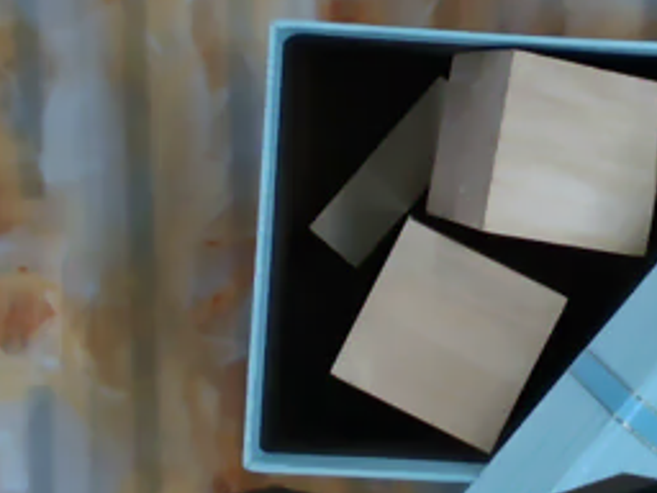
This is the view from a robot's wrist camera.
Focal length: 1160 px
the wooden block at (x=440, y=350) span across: 0.058 meters.
